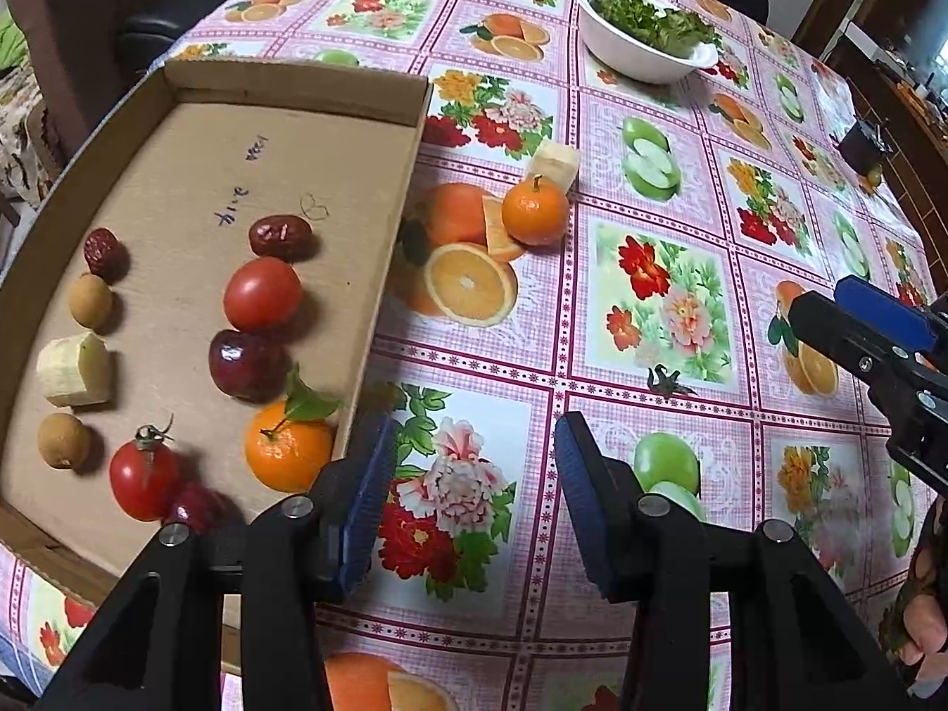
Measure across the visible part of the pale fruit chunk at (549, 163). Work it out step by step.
Actual size ≈ 2.8 cm
Edges: (531, 157), (578, 173)
Size in pixels = √((578 − 531)² + (173 − 157)²) = 50 px
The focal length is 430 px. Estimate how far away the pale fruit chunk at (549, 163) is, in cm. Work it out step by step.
Distance from the camera = focal length × actual size / size in pixels = 430 × 2.8 / 50 = 24.1 cm
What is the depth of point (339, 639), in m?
0.130
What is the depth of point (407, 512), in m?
0.162
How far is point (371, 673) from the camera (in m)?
0.125
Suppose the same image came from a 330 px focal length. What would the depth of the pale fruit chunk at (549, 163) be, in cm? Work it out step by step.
Distance from the camera = focal length × actual size / size in pixels = 330 × 2.8 / 50 = 18.5 cm
